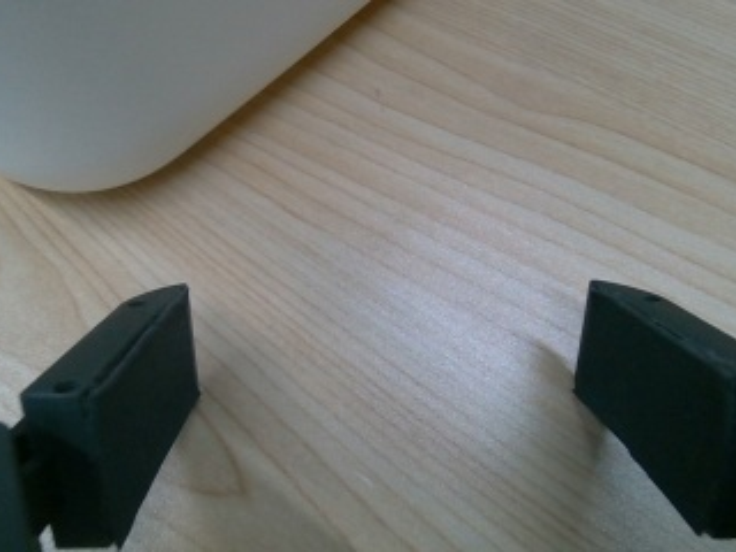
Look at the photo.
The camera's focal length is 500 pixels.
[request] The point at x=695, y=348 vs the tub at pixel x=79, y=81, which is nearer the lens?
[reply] the point at x=695, y=348
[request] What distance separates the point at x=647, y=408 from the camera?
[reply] 7.4cm
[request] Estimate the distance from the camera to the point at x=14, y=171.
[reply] 11.2cm
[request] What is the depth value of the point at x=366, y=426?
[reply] 10.0cm
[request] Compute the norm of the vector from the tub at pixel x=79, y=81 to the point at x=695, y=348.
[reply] 11.7cm
